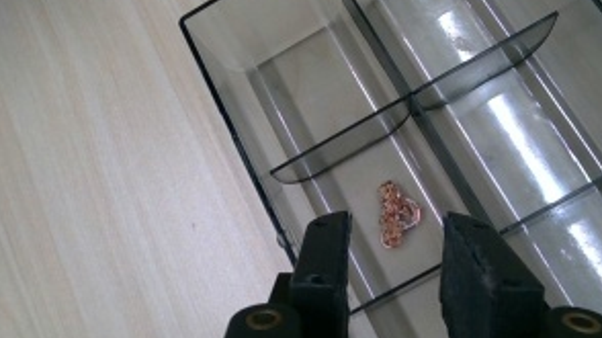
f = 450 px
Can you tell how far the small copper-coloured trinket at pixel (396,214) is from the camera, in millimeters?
Roughly 177 mm
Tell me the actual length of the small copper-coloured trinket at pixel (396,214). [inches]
Roughly 0.9 in
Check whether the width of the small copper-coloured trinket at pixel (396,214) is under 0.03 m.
Yes
